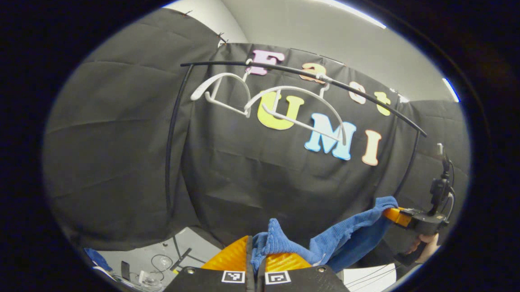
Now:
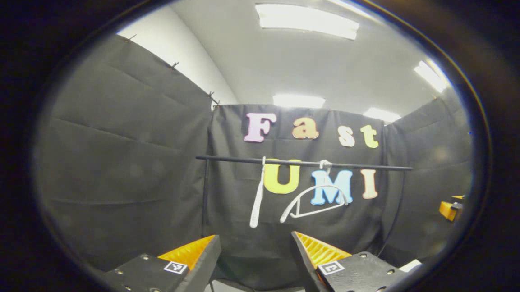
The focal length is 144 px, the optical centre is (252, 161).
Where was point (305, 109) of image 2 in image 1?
[317, 57]
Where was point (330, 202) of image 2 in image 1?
[325, 151]
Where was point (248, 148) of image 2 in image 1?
[248, 79]
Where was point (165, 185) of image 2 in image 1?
[150, 106]
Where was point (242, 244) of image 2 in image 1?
[221, 182]
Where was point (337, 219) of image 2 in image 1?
[329, 174]
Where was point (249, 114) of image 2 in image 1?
[256, 51]
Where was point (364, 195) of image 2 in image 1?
[364, 159]
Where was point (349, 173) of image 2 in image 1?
[352, 127]
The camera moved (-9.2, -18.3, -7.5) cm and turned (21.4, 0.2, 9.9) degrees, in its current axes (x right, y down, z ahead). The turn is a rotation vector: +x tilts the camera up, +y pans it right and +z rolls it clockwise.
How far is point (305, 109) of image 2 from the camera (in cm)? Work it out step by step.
Match in image 1: (317, 57)
Lens distortion: too large to triangulate
Depth ≈ 127.6 cm
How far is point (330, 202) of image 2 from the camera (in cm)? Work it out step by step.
Match in image 1: (325, 151)
Lens distortion: too large to triangulate
Depth ≈ 96.4 cm
